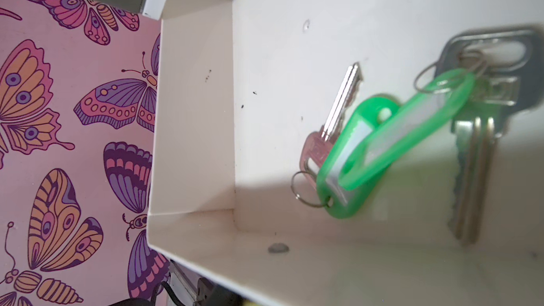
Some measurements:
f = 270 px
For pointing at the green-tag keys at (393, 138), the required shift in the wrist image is up.
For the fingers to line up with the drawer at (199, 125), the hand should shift 7 cm to the left.
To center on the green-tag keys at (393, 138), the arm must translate right.
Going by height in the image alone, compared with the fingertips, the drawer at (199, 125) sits higher.
